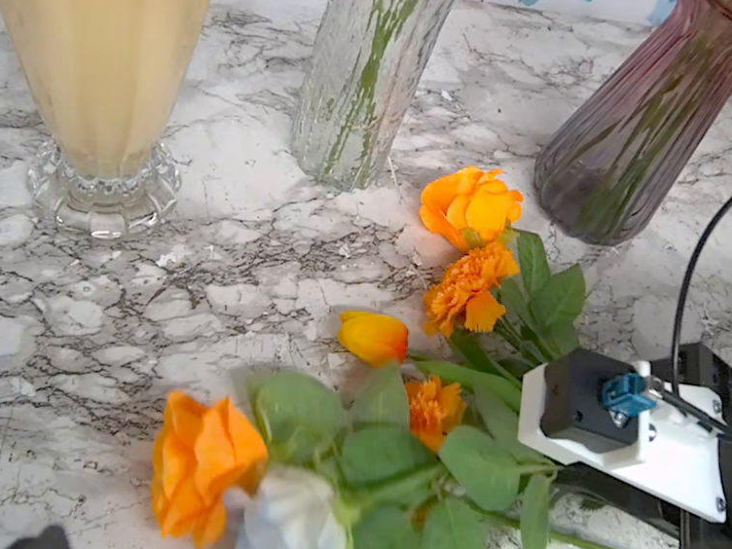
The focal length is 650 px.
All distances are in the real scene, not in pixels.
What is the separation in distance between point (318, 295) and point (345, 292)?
0.019 meters

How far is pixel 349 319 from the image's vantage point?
396 millimetres

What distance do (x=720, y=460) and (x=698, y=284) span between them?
291mm

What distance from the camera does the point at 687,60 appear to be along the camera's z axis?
0.399 meters

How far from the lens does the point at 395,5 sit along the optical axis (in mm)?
363

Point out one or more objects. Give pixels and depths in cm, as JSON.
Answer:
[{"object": "orange tulip", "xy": [371, 336], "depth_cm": 38.8}]

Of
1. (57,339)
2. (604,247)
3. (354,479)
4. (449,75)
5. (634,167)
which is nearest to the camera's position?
(354,479)

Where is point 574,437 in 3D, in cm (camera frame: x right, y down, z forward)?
(8.2, 5.9, 26.4)

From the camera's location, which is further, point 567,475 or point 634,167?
point 634,167

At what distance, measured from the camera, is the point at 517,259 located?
17.65 inches

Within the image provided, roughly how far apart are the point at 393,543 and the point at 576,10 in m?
0.608

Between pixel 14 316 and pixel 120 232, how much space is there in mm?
75

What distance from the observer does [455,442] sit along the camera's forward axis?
343 mm

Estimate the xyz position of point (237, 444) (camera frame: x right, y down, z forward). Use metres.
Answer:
(-0.058, 0.071, 0.311)

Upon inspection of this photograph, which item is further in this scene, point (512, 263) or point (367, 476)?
point (512, 263)

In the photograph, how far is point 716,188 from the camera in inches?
24.19

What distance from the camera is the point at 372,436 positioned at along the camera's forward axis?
34.6 cm

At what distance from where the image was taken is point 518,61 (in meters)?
0.630
